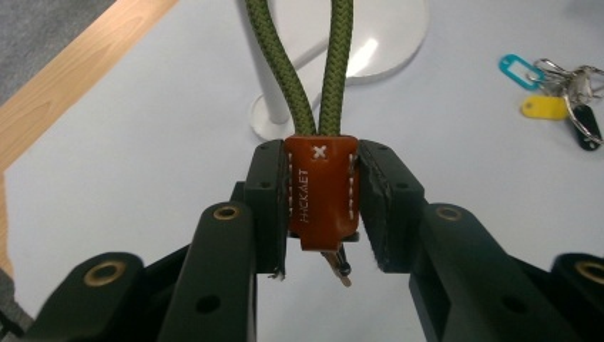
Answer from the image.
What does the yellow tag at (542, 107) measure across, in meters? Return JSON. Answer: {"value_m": 0.023}
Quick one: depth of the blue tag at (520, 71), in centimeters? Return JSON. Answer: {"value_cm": 32.5}
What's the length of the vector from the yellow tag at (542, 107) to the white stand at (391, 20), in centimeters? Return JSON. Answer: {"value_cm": 17.8}
